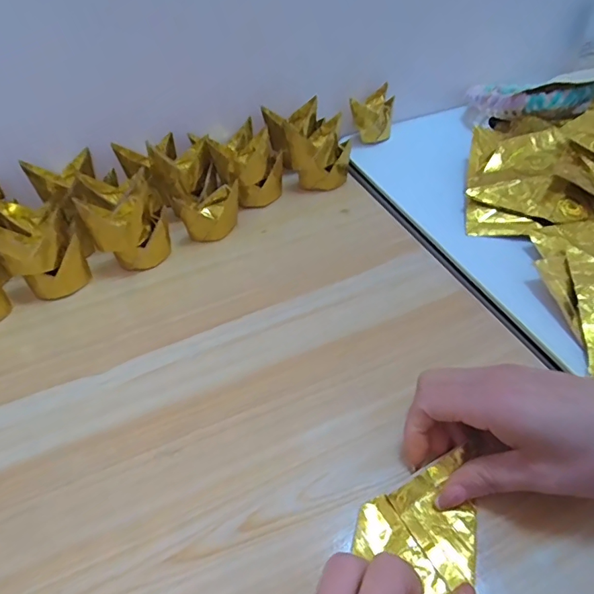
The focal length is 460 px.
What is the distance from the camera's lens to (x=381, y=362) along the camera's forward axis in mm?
315

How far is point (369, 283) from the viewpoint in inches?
14.62

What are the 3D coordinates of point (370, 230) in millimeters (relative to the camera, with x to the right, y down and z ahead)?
(67, -60, 420)

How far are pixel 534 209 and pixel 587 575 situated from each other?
26.6 centimetres

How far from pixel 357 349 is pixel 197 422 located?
11.9 centimetres

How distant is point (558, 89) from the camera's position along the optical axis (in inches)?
17.82

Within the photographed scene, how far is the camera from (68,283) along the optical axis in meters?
0.391

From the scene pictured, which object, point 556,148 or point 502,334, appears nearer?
point 502,334

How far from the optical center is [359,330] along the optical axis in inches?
13.28

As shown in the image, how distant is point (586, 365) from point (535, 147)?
0.237 metres

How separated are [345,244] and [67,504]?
27.9 centimetres

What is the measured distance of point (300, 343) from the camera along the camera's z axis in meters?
0.333

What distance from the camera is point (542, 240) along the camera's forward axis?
14.20 inches

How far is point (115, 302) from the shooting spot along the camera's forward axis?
0.381 m

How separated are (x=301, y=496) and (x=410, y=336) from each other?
0.132m

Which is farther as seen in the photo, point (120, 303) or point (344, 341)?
point (120, 303)

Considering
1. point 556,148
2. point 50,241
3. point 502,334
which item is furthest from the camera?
point 556,148

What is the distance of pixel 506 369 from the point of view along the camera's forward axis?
241 millimetres

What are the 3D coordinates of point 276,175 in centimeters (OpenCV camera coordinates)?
(-2.0, -11.9, 44.9)

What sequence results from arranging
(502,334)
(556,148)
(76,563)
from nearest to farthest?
(76,563), (502,334), (556,148)

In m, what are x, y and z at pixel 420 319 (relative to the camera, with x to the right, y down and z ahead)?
(0.089, 0.016, 0.331)

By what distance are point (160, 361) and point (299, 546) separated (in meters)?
0.160
